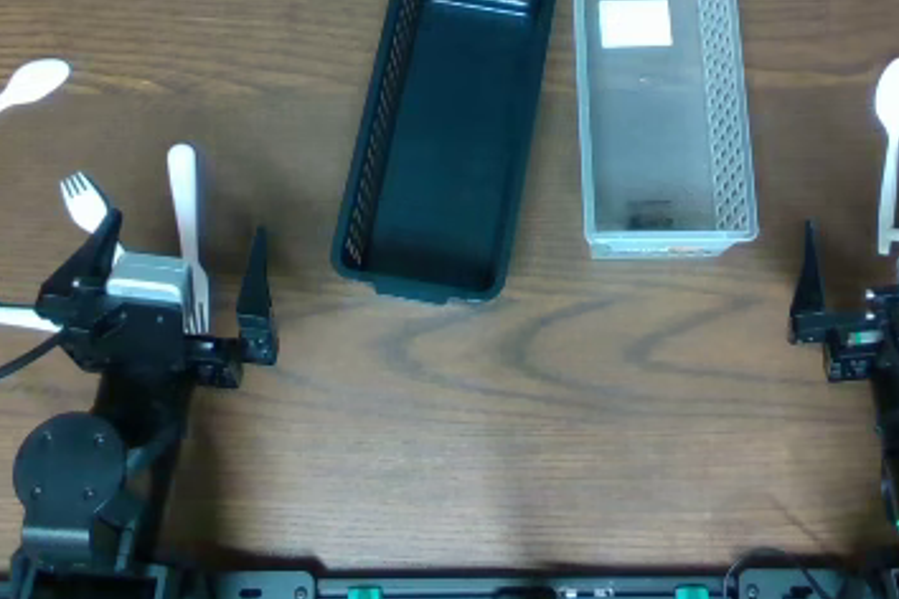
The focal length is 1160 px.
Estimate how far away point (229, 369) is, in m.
0.689
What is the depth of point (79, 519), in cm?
57.6
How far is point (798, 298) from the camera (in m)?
0.717
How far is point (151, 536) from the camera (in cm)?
65.8
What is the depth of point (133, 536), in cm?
64.7
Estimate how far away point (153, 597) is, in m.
0.636
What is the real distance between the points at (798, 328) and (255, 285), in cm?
33.5
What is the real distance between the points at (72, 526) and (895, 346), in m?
0.472
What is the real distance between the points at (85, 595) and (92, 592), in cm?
0.5
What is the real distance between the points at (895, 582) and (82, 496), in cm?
45.1
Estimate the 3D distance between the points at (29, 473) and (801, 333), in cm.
45.4
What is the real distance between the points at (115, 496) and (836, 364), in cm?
42.8
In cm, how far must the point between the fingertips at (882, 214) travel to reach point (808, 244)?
5.7
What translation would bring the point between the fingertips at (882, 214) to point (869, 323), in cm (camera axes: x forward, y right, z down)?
-6.0, -3.0, 6.3
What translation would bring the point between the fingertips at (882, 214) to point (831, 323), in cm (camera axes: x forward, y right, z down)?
-5.5, -5.1, 6.4
